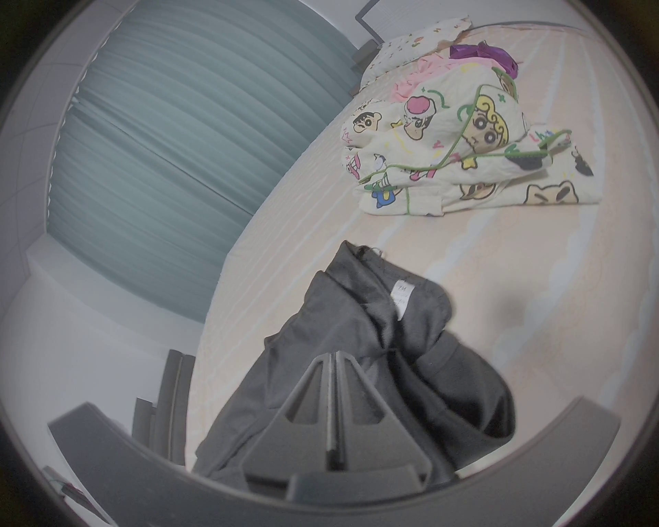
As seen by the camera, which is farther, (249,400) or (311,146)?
(311,146)

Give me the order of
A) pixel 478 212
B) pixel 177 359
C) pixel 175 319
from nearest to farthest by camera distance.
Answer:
pixel 478 212 → pixel 177 359 → pixel 175 319

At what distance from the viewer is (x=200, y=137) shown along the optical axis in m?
0.999

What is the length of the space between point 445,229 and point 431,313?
8.0 centimetres

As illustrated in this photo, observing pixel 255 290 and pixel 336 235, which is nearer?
pixel 336 235

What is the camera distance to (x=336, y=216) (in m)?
0.295

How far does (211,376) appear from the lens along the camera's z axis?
15.45 inches

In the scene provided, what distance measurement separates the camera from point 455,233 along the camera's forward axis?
134 mm

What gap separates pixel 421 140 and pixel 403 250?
115 mm

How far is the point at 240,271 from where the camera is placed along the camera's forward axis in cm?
64.8

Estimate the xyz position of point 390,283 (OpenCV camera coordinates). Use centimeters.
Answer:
(5.4, 1.7, 15.4)

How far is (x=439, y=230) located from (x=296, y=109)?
1.579 metres

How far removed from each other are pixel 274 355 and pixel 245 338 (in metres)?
0.181

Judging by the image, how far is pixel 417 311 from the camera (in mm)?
122

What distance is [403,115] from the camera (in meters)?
0.164

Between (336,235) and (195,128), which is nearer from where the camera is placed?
(336,235)

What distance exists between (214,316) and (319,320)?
2.352 ft

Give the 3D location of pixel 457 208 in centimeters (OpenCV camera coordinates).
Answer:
(11.5, -5.0, 13.5)

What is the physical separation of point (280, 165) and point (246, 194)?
1.232 feet

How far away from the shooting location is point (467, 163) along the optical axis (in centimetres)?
10.9

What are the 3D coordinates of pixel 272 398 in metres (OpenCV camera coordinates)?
(-0.065, 0.152, 0.168)

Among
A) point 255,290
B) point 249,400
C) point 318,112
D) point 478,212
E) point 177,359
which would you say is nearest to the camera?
point 478,212

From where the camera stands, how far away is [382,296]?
0.490 ft
